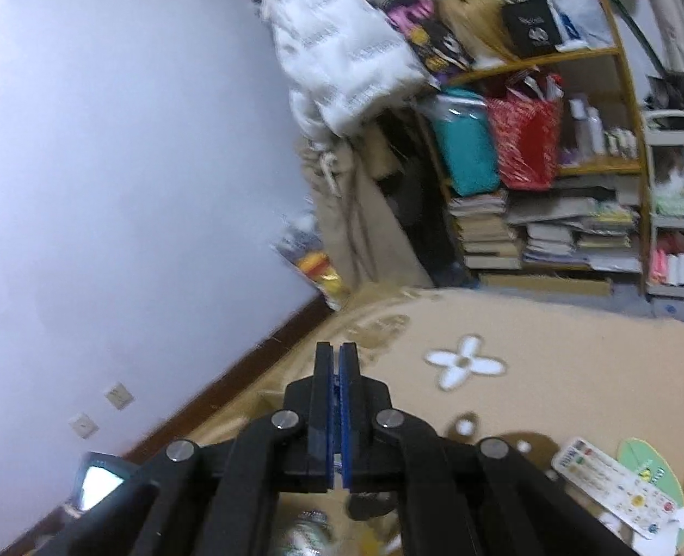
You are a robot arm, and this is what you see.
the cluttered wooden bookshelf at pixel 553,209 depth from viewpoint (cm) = 88.9
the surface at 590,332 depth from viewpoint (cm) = 34.8
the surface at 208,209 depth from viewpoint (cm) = 116.6
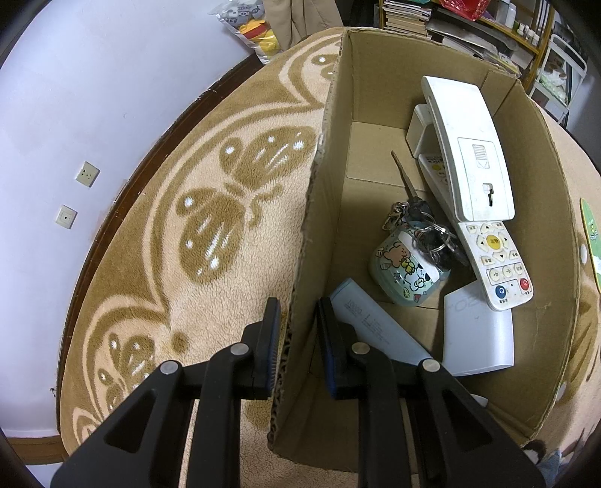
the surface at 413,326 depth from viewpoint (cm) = 15.7
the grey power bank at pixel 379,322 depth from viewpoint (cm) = 14.2
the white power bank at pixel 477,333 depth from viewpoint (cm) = 10.5
